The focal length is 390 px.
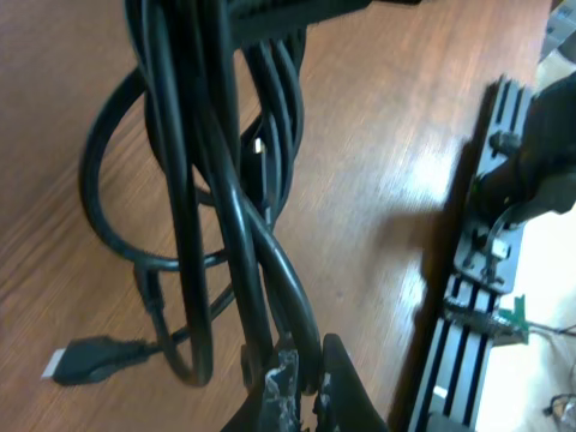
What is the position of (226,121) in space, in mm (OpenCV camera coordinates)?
(-15, -23, 96)

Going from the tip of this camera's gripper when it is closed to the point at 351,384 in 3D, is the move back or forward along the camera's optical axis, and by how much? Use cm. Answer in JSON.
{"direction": "back", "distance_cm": 2.8}

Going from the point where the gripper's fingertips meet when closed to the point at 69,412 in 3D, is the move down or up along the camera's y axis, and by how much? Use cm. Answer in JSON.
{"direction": "down", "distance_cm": 10.9}

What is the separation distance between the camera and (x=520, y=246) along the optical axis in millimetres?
387

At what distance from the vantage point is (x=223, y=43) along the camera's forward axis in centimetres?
9.2

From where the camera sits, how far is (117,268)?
1.101 feet

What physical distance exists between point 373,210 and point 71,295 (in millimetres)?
283

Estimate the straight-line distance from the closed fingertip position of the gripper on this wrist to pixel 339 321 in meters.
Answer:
0.270

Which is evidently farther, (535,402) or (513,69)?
(535,402)

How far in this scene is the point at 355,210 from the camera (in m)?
0.399

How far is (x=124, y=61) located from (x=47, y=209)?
170 millimetres

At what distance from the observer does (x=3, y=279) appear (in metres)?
0.317

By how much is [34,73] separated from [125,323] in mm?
255

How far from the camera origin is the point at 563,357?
4.273ft

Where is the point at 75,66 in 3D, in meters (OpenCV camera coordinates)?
(-0.208, -0.147, 0.397)

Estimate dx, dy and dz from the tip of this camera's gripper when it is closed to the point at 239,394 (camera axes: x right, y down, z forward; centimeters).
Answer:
(-4.5, 11.0, 22.2)

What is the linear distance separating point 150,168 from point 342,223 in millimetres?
191

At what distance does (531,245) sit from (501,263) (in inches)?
50.99

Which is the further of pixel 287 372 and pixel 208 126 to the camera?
pixel 208 126

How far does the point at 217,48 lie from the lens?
9.1 cm

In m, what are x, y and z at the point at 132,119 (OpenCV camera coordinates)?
(-0.149, -0.093, 0.387)

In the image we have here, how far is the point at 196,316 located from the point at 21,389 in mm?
262

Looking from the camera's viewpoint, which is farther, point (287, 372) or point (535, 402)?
point (535, 402)

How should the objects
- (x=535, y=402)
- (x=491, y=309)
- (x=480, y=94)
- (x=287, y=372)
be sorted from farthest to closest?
(x=535, y=402) → (x=480, y=94) → (x=491, y=309) → (x=287, y=372)

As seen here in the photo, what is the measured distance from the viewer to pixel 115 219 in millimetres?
350

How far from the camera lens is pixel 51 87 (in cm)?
38.4

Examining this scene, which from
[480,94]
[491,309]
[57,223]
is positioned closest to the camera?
[57,223]
